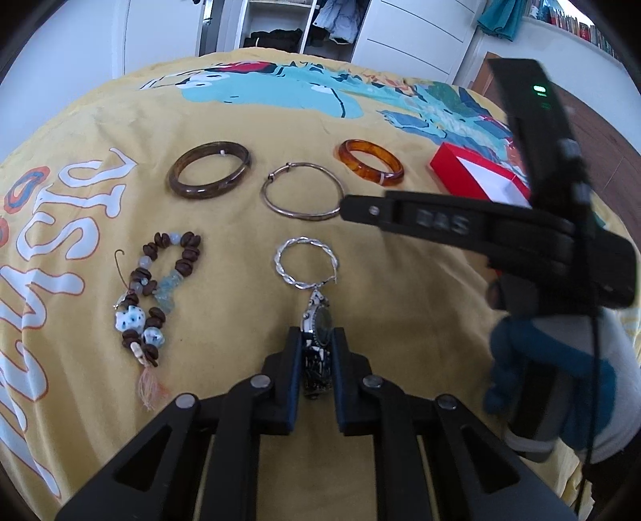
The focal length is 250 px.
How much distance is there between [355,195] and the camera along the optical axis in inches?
5.75

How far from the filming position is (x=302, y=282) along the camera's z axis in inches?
5.50

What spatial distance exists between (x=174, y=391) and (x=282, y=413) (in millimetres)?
56

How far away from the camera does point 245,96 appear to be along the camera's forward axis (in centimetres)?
29.7

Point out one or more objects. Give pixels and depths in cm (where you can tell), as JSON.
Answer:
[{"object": "amber bangle", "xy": [371, 161]}, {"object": "twisted silver ring", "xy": [307, 267]}, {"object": "beaded wristwatch", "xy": [319, 321], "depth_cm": 12.0}, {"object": "brown bead bracelet", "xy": [154, 289]}, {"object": "thin metal bangle", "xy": [303, 195]}, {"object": "dark brown bangle", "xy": [209, 169]}]

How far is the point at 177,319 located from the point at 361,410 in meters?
0.095

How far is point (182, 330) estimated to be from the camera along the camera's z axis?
105 mm

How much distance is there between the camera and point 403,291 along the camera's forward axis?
152mm

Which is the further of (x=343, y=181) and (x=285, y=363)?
(x=343, y=181)

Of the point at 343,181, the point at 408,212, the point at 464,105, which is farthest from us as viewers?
the point at 464,105

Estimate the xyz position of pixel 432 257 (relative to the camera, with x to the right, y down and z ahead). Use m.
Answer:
(0.090, -0.010, 0.178)

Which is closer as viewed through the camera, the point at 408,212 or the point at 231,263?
the point at 408,212

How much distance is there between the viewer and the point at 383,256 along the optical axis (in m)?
0.167

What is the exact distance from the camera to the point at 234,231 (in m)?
0.151

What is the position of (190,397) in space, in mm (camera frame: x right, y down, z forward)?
(-42, 42, 65)

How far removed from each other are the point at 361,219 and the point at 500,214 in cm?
8.8

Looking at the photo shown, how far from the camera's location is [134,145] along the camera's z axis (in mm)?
178

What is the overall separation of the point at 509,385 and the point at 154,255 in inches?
8.27
